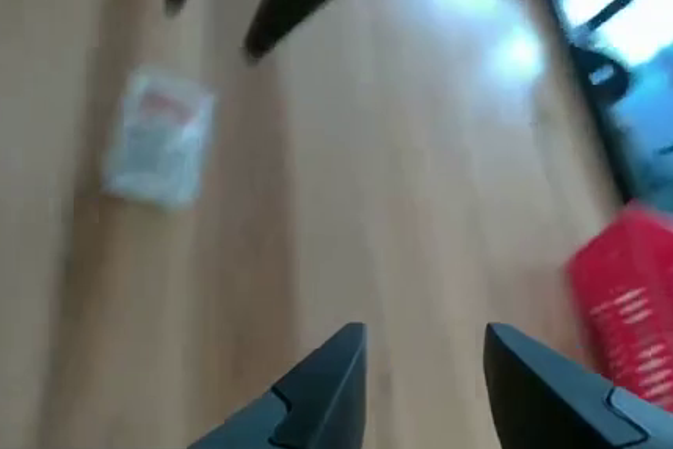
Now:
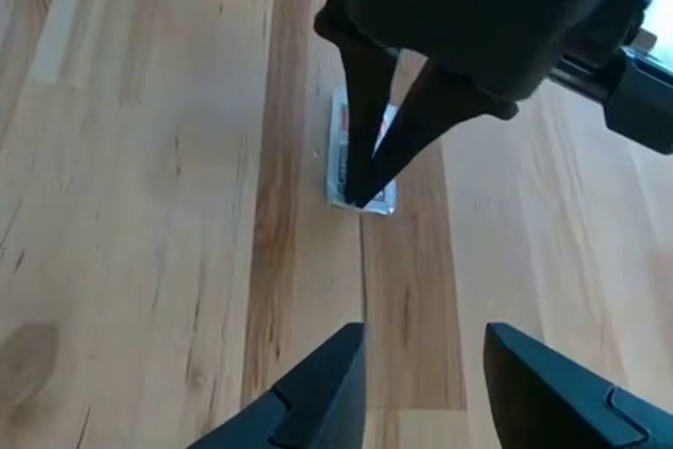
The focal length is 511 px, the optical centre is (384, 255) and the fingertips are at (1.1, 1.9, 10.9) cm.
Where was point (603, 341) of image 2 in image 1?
[444, 356]
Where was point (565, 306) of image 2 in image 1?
[410, 320]
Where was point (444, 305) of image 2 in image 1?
[286, 313]
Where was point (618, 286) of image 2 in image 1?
[459, 303]
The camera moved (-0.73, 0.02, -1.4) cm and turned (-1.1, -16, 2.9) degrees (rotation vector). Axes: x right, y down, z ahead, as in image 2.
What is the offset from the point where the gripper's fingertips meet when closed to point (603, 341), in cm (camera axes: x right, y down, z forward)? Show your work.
Same point in image 1: (444, 356)
Lens distortion: small
With the camera's turn undone = (444, 356) rotated by (1.1, 16, -2.9) degrees = (603, 346)
Shift in y = 346 - 341 = 5 px, too small to triangulate
Depth by eye ≈ 24.5 cm
Right of the camera = (x - centre x) × depth / focal length = (603 - 384) × 24.5 / 511 = 10.5 cm
Down from the camera = (y - centre y) × depth / focal length = (341 - 255) × 24.5 / 511 = 4.1 cm
From the fingertips = (right, down, depth) - fingertips = (10.5, 4.1, 24.5) - (1.1, 1.9, 10.9) = (9.4, 2.2, 13.6) cm
Between the fingers? no
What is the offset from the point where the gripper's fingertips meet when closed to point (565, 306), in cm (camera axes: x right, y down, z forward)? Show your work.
Same point in image 1: (410, 320)
Lens distortion: small
With the camera's turn undone = (410, 320) rotated by (1.1, 16, -2.9) degrees = (562, 308)
Shift in x = 562 - 565 = -3 px, too small to triangulate
Depth by eye ≈ 24.4 cm
Right of the camera = (x - centre x) × depth / focal length = (565 - 384) × 24.4 / 511 = 8.6 cm
Down from the camera = (y - centre y) × depth / focal length = (306 - 255) × 24.4 / 511 = 2.4 cm
From the fingertips = (right, down, depth) - fingertips = (8.6, 2.4, 24.4) - (1.1, 1.9, 10.9) = (7.5, 0.5, 13.5) cm
Between the fingers? no
